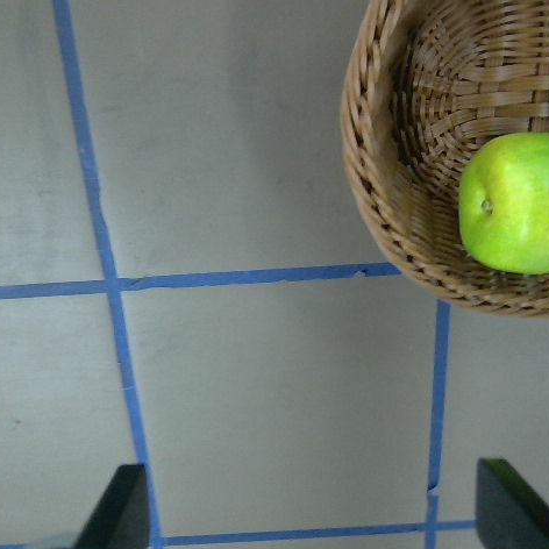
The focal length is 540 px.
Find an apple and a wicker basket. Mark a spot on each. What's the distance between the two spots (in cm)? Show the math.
Apple: at (536, 200), depth ≈ 28.8 cm
Wicker basket: at (448, 75), depth ≈ 33.0 cm
Offset across the image ≈ 8.9 cm
Depth offset = 33.0 - 28.8 = 4.2 cm
Distance = sqrt(offset across the image^2 + depth offset^2) = sqrt(8.9^2 + 4.2^2) = 9.8 cm
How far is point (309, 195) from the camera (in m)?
0.357
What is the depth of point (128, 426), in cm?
42.3
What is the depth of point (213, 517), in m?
0.459
